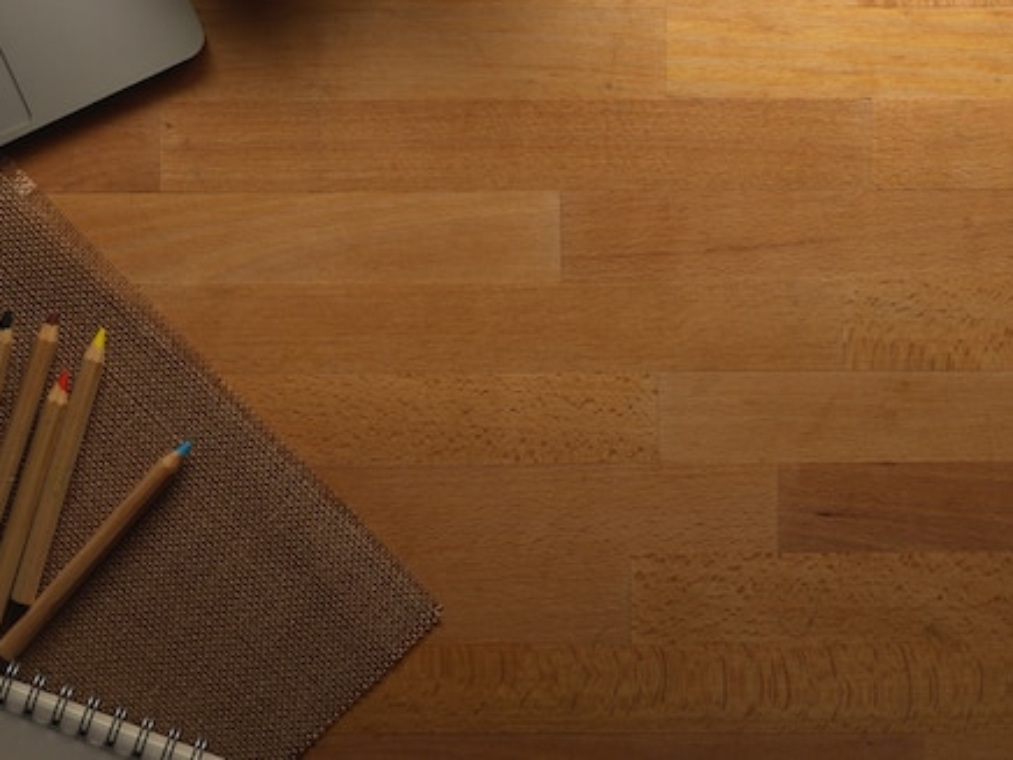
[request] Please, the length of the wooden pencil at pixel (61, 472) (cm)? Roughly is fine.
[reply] ~13 centimetres
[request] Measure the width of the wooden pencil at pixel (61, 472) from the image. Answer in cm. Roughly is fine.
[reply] ~1 centimetre
